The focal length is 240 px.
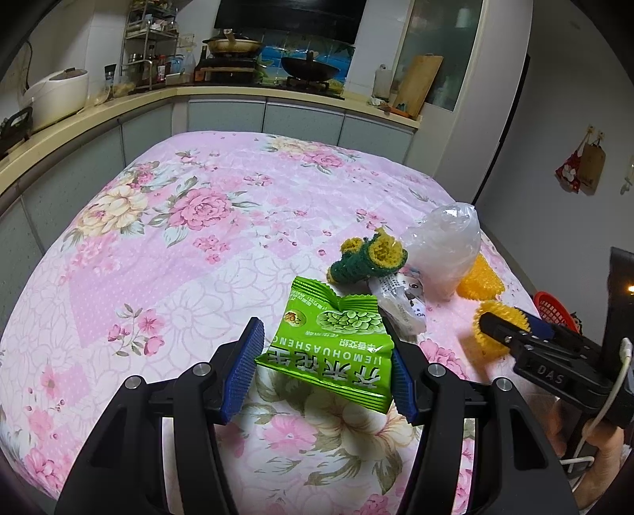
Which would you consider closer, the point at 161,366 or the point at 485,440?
the point at 485,440

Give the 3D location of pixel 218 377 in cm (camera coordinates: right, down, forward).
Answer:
(-3.2, 3.8, 7.0)

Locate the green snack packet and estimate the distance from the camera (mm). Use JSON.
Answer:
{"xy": [331, 345], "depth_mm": 91}

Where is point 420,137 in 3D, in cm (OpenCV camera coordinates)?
(51.3, -61.9, 100.8)

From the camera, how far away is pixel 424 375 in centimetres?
6.9

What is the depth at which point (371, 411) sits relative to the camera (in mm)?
131

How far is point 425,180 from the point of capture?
1.694ft

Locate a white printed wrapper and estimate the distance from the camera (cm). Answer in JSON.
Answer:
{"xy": [400, 305], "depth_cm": 16.5}

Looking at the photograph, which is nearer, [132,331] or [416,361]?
[416,361]

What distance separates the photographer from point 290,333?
96 millimetres

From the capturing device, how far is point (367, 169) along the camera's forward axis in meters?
0.443

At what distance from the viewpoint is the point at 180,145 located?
0.363 metres

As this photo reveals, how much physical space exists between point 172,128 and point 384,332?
1228mm

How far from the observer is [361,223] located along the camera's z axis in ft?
0.975

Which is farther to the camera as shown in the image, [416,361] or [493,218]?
[493,218]

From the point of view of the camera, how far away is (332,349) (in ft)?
0.295

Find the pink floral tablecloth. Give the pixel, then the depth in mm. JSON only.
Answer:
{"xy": [178, 246], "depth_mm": 204}

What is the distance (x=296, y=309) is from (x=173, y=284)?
4.87 inches

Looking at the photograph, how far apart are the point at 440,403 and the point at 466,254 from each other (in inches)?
6.35

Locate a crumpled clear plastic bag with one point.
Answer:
(443, 246)

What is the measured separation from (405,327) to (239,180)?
27.7 cm
